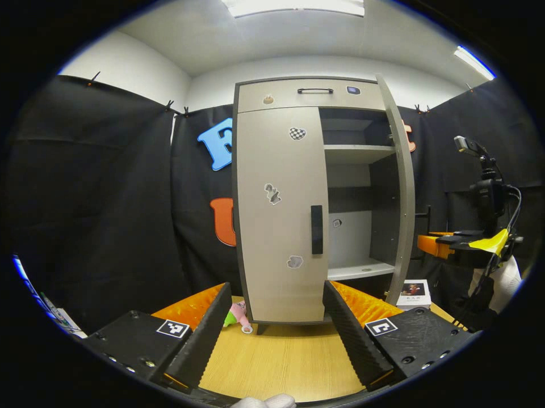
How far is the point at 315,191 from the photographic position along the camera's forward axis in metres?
0.481

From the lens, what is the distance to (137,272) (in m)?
0.814

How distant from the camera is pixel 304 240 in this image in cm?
49.0

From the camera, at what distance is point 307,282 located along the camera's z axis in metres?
0.493

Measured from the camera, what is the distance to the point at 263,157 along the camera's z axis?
19.66 inches

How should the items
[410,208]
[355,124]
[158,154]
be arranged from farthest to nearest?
1. [158,154]
2. [355,124]
3. [410,208]

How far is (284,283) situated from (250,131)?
1.734ft

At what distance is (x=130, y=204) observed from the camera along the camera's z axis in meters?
0.876

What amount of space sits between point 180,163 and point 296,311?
1.267 m

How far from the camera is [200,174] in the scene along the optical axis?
1182mm

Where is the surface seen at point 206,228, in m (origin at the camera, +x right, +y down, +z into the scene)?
(-0.456, 0.190, 1.181)

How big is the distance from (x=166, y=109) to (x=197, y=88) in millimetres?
541

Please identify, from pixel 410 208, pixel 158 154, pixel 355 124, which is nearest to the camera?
pixel 410 208

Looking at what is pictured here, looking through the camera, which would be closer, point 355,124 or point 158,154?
point 355,124

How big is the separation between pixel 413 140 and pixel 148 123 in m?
1.907

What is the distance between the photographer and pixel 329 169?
76.3cm

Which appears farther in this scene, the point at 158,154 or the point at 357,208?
the point at 158,154

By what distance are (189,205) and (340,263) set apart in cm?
104.1

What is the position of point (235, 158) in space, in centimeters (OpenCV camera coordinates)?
(-10.8, -15.0, 51.2)

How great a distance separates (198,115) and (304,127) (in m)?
1.140

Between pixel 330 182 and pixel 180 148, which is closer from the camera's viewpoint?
pixel 330 182

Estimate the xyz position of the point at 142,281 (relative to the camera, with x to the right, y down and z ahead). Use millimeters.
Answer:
(-834, 550, 827)

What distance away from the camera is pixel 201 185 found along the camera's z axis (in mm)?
1182
